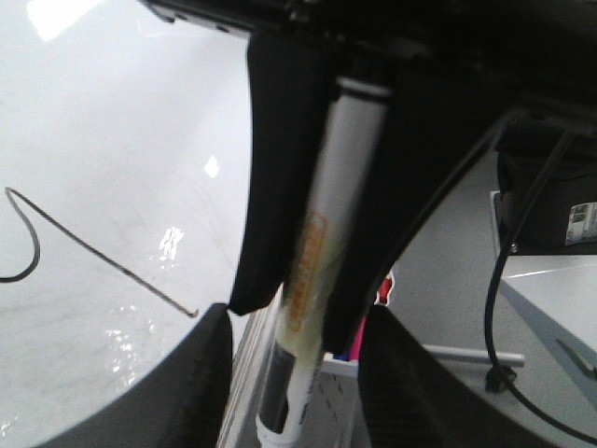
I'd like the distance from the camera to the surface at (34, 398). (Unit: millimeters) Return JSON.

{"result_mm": 228}

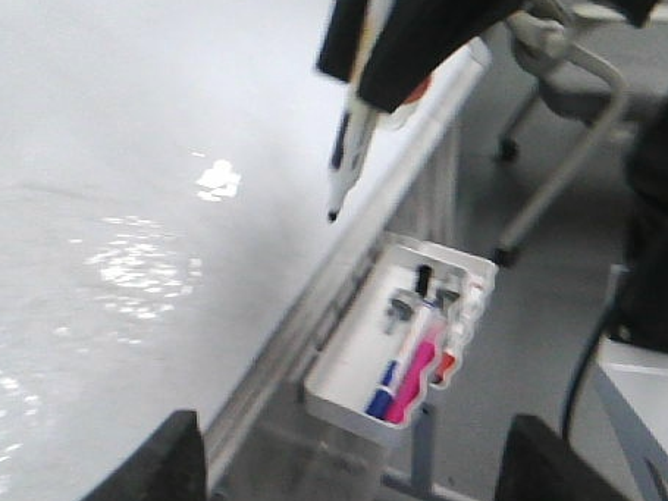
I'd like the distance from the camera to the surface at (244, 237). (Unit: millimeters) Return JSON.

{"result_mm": 408}

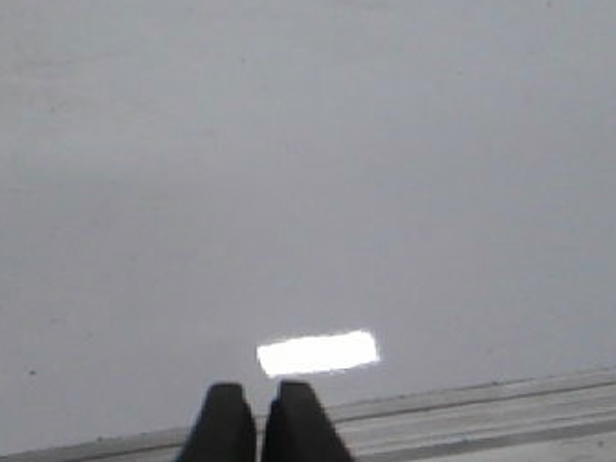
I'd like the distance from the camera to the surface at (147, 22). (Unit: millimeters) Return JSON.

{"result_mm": 186}

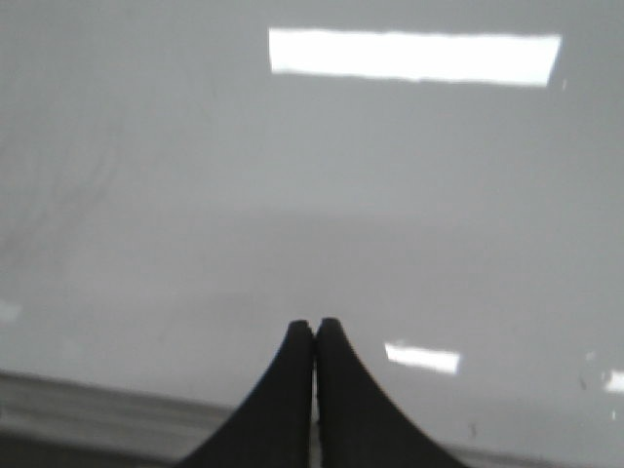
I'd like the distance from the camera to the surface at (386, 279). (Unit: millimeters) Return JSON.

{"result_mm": 172}

